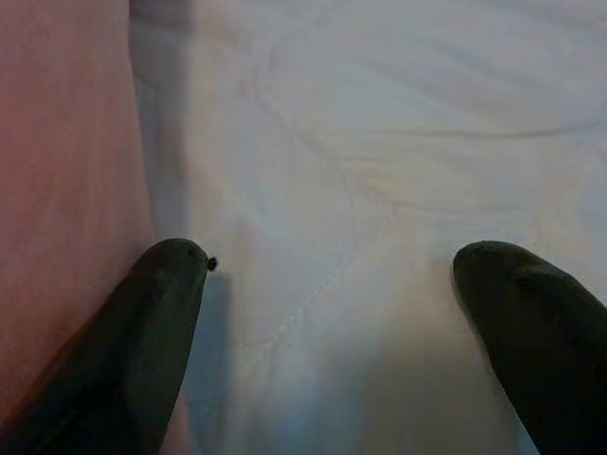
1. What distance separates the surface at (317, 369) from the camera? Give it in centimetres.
approximately 10.1 cm
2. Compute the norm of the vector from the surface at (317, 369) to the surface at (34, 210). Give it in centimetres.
approximately 7.3 cm
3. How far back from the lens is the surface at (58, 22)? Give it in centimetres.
approximately 8.0 cm
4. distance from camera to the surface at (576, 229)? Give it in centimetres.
approximately 11.3 cm
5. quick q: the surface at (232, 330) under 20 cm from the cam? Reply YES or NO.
YES
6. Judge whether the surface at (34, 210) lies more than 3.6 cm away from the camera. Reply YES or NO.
YES
